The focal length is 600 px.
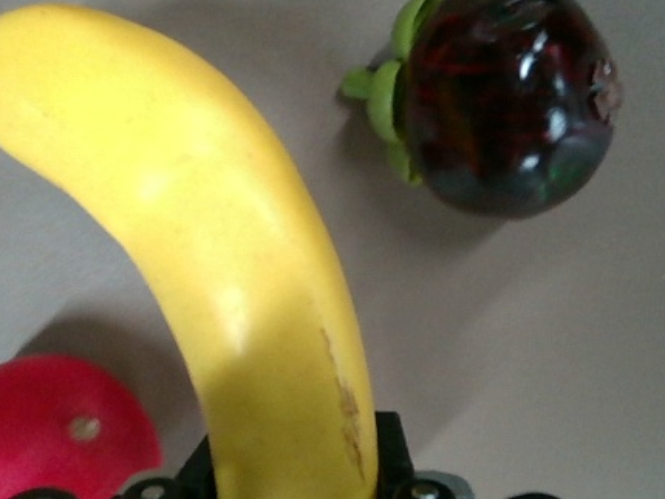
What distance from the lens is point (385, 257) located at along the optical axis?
0.205 metres

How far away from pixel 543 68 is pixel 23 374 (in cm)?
17.4

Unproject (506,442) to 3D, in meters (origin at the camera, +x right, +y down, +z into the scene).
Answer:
(0.067, 0.074, 0.228)

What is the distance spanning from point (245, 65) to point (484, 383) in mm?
140

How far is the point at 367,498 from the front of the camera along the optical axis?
0.423ft

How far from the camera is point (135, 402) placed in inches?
8.18

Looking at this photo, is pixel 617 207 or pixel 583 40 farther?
pixel 617 207

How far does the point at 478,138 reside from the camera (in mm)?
141

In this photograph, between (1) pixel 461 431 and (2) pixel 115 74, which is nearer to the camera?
(2) pixel 115 74

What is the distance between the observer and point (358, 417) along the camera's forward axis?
0.126 meters

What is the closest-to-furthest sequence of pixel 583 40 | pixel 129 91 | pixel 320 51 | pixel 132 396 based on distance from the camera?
pixel 129 91 → pixel 583 40 → pixel 320 51 → pixel 132 396

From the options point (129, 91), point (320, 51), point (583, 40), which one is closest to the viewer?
point (129, 91)

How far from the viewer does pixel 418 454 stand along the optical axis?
0.761ft

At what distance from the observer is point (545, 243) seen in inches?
7.96

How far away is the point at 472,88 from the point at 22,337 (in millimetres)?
186

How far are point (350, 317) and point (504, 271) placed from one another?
0.096 metres

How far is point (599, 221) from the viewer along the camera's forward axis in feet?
0.653

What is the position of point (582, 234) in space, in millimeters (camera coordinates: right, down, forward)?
(85, -5, 201)

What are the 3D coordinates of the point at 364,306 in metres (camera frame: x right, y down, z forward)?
(0.011, 0.020, 0.211)

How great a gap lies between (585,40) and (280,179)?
0.264ft

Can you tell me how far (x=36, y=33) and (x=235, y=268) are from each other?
59 mm

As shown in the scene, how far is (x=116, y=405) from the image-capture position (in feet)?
0.644

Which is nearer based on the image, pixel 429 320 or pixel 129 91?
pixel 129 91
